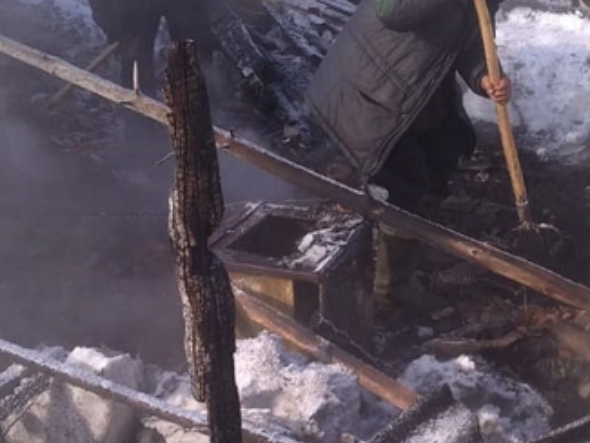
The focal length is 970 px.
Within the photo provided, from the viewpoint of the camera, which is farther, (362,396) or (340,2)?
(340,2)

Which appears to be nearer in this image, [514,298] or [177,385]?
[177,385]

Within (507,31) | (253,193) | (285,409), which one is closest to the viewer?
(285,409)

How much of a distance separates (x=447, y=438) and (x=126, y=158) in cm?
508

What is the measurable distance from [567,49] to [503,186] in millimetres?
1970

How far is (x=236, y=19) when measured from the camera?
8.98m

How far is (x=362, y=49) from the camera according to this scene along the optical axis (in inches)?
200

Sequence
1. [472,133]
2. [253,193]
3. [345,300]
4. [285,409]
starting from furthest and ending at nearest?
[253,193] → [472,133] → [345,300] → [285,409]

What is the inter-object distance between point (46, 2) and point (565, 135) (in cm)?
521

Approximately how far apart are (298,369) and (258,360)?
0.17 meters

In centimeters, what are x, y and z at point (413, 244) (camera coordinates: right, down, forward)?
(68, 13, 559)

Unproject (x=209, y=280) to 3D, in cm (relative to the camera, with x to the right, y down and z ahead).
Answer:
(-18, 12, 209)

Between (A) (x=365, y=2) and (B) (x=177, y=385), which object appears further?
(A) (x=365, y=2)

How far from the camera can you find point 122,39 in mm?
7668

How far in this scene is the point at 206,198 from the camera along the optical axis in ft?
6.62

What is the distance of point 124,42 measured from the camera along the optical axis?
7.70m

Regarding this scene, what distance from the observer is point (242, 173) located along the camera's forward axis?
7.37 meters

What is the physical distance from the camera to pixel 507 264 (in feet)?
15.0

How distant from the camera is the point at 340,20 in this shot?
894 centimetres

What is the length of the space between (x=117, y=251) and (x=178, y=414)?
2.73 metres

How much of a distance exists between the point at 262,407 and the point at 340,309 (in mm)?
805

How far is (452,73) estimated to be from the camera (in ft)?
17.2

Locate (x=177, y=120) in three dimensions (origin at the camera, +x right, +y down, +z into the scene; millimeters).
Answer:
(-234, -202, 1964)
